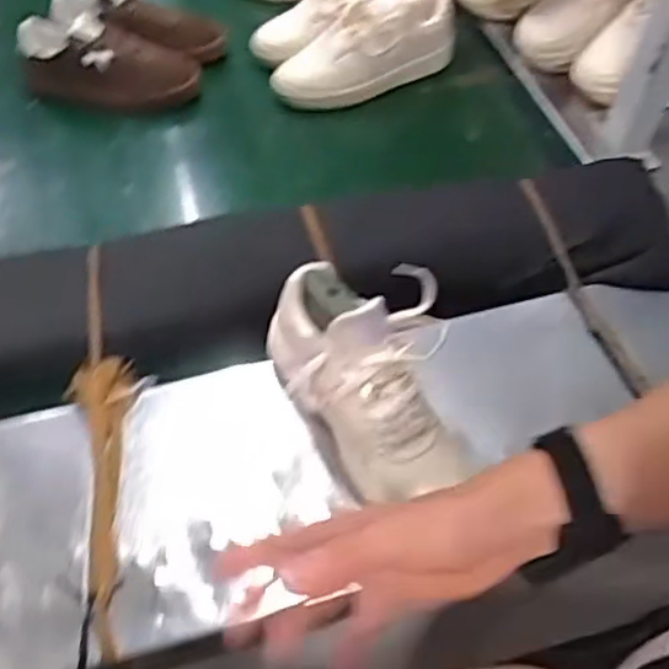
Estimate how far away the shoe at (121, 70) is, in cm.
112.6
